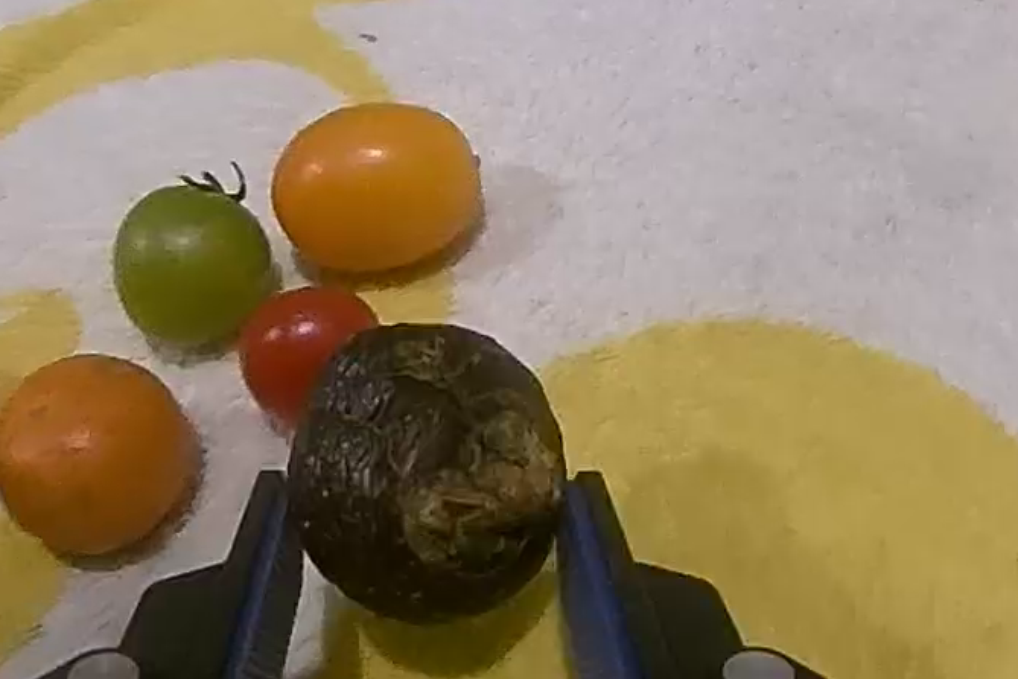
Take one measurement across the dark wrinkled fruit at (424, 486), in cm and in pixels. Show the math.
Real size ≈ 4.1 cm
Opposite edges: (396, 620), (459, 328)
Apparent size = √((459 - 396)² + (620 - 328)²) = 299 px
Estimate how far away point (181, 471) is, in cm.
16.9
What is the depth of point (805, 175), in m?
0.188
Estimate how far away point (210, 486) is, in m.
0.177
